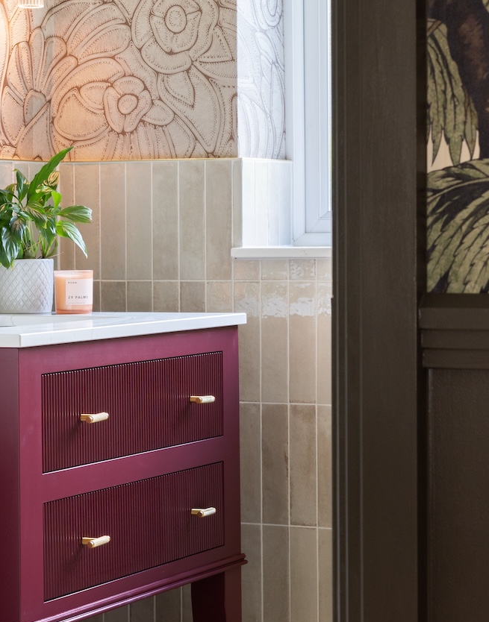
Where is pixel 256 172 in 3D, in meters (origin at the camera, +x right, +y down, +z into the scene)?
(0.03, -0.32, 3.00)

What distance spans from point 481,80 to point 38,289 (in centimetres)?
153

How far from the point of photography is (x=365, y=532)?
141 centimetres

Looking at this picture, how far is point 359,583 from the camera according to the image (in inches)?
56.1

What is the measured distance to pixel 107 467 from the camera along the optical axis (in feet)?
7.62

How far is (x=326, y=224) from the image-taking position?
3.17 meters

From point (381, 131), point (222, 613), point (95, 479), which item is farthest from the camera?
point (222, 613)

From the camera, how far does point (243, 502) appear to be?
296 cm

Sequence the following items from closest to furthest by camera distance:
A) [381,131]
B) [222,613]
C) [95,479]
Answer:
[381,131] → [95,479] → [222,613]

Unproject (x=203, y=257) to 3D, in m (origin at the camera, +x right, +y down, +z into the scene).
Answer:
(-0.09, -0.12, 2.98)

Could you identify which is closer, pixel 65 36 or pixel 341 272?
pixel 341 272

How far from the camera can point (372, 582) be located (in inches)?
55.8

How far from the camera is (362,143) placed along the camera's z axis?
139cm

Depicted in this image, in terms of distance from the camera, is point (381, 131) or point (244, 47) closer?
point (381, 131)

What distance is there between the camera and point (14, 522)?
210 cm

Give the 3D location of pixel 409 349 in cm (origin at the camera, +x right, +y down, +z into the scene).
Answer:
(18, 4, 140)

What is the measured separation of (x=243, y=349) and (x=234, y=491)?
0.35m

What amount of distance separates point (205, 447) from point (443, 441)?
127 cm

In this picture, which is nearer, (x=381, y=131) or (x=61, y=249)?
(x=381, y=131)

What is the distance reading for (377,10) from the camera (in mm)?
1378

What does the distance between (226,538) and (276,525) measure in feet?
0.82

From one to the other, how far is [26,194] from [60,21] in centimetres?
59

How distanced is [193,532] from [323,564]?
1.42 ft
